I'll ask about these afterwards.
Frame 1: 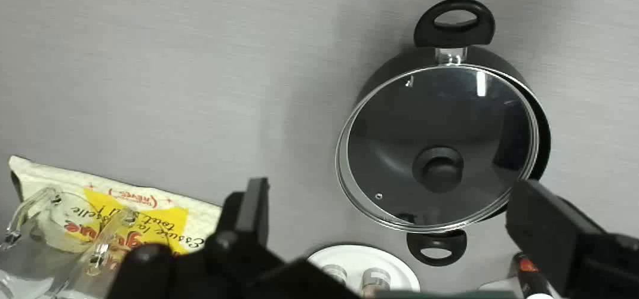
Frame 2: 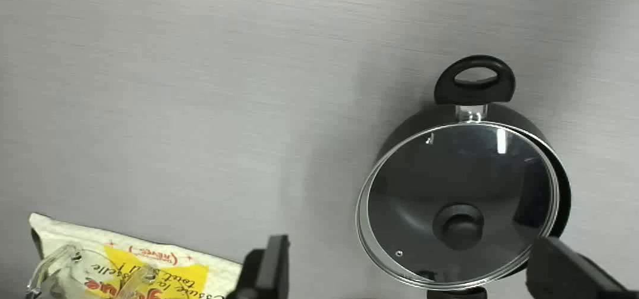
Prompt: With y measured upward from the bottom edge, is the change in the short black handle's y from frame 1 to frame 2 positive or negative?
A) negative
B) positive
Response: A

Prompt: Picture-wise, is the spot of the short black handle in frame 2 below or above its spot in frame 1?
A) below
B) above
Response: A

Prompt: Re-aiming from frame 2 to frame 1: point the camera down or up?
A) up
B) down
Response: B

